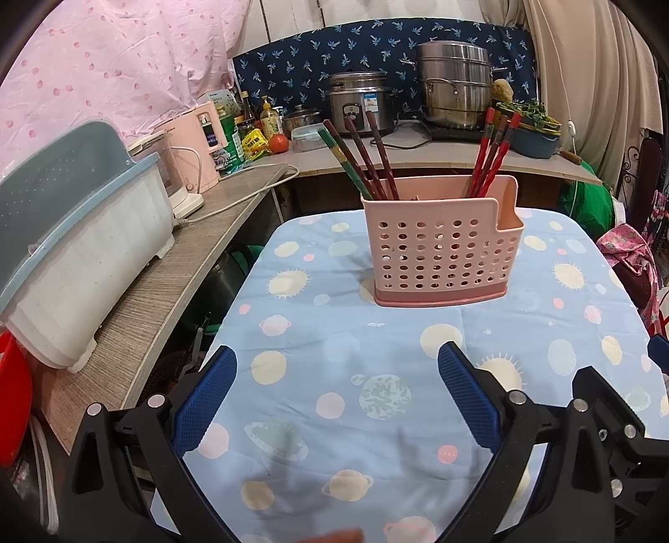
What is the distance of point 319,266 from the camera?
413 millimetres

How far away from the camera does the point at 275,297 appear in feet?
1.233

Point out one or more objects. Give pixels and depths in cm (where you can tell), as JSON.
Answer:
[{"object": "wooden counter", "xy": [167, 276], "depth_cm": 35.6}, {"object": "rice cooker", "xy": [359, 105], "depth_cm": 77.3}, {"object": "steel steamer pot", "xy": [455, 87], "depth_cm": 59.9}, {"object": "blue planet-print tablecloth", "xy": [376, 341], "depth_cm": 28.9}, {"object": "pink perforated utensil holder", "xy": [443, 246], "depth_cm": 25.3}, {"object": "pink kettle", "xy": [196, 150]}]

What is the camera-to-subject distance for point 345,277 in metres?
0.381

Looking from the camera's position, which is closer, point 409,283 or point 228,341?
point 409,283

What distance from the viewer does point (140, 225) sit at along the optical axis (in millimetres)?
325

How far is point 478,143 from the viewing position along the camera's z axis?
717mm

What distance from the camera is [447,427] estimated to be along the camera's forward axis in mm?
196

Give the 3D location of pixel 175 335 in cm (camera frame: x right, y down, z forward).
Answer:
(-43.2, 17.5, 58.3)

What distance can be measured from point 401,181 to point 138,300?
0.422 metres

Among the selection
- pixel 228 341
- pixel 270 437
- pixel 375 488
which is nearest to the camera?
pixel 375 488

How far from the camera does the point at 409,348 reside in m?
0.273

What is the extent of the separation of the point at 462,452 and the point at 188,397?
0.235m

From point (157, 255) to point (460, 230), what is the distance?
50.5 cm

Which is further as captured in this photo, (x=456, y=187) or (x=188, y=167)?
(x=188, y=167)

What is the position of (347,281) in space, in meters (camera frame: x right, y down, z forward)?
(0.017, 0.016, 0.375)

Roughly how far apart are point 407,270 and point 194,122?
2.198 ft

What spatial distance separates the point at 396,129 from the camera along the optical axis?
93.1 cm
